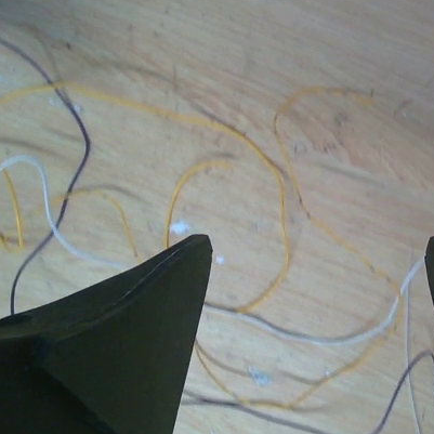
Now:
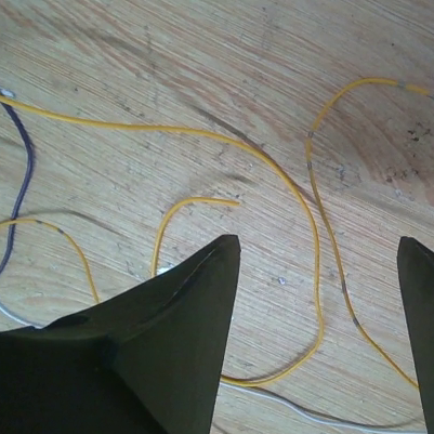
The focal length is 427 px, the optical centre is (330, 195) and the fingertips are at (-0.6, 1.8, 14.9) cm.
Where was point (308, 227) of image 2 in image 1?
[275, 185]
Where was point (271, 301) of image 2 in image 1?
[251, 243]
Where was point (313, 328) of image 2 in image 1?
[281, 262]
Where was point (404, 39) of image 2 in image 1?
[326, 66]
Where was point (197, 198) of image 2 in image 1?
[201, 171]
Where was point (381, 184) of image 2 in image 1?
[320, 153]
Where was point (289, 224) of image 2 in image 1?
[263, 184]
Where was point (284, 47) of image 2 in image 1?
[257, 73]
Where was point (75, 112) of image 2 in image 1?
[121, 118]
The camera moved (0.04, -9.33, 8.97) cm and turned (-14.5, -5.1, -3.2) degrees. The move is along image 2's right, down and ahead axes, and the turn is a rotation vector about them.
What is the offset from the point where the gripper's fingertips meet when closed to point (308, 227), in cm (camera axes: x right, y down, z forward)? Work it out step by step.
In image 1: (275, 185)
Lens distortion: small
With the camera's turn undone = (275, 185) rotated by (14.5, 5.1, 3.2) degrees = (316, 72)
Disparity in y = 72 − 227 = -155 px
Pixels from centre = 72 − 195 = -123 px
Depth = (focal length × move down − pixels from centre × move ahead) ÷ disparity = (427 × (-9.33) − (-123) × 8.97) ÷ (-155) = (-3983.91 − (-1103.31)) ÷ (-155) = -2880.6 ÷ (-155) = 18.6 cm
Right of the camera = (x − centre x) × depth ÷ focal length = (308 − 330) × 18.6 ÷ 427 = -1.0 cm
Down from the camera = (y − centre y) × depth ÷ focal length = (227 − 195) × 18.6 ÷ 427 = 1.4 cm
From the fingertips = (right, down, depth) − fingertips = (-1.0, 1.4, 18.6) − (-0.6, 1.8, 14.9) = (-0.4, -0.4, 3.7) cm
Between the fingers? no
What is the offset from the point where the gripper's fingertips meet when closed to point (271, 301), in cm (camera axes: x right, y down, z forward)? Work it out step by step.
In image 1: (251, 243)
Lens distortion: small
With the camera's turn undone = (251, 243) rotated by (14.5, 5.1, 3.2) degrees = (290, 131)
Disparity in y = 131 − 301 = -170 px
Pixels from centre = 131 − 195 = -64 px
Depth = (focal length × move down − pixels from centre × move ahead) ÷ disparity = (427 × (-9.33) − (-64) × 8.97) ÷ (-170) = (-3983.91 − (-574.08)) ÷ (-170) = -3409.83 ÷ (-170) = 20.1 cm
Right of the camera = (x − centre x) × depth ÷ focal length = (271 − 330) × 20.1 ÷ 427 = -2.8 cm
Down from the camera = (y − centre y) × depth ÷ focal length = (301 − 195) × 20.1 ÷ 427 = 5.0 cm
From the fingertips = (right, down, depth) − fingertips = (-2.8, 5.0, 20.1) − (-0.6, 1.8, 14.9) = (-2.2, 3.2, 5.2) cm
Between the fingers? no
